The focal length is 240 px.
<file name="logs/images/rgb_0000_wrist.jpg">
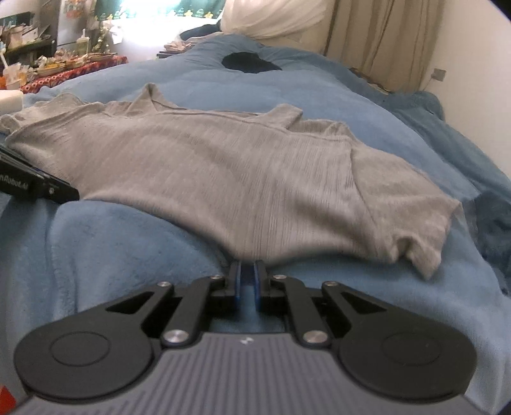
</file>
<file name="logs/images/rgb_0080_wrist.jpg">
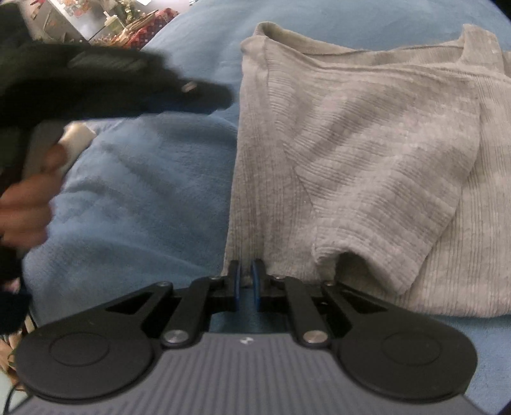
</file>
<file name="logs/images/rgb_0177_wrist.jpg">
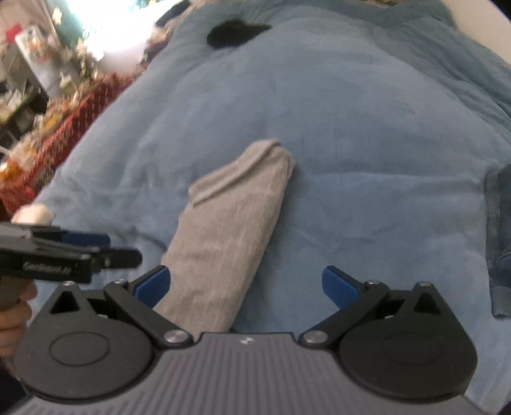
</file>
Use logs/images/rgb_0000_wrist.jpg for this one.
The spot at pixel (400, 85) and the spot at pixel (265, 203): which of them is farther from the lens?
The spot at pixel (400, 85).
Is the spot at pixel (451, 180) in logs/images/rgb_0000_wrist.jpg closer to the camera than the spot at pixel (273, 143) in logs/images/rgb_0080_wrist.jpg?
No.
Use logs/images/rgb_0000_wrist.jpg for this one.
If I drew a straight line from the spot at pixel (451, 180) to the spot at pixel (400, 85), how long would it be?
1.717 metres.
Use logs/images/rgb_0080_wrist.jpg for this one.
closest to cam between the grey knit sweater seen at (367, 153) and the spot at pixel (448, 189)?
The spot at pixel (448, 189).
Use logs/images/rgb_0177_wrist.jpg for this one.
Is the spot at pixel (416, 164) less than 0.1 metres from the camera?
No.
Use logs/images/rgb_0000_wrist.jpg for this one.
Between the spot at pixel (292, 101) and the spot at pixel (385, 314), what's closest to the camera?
The spot at pixel (385, 314).
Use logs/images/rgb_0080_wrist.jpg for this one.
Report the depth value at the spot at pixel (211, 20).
0.324 metres.
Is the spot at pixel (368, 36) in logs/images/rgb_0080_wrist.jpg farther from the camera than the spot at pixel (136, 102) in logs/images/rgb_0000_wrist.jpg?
No.
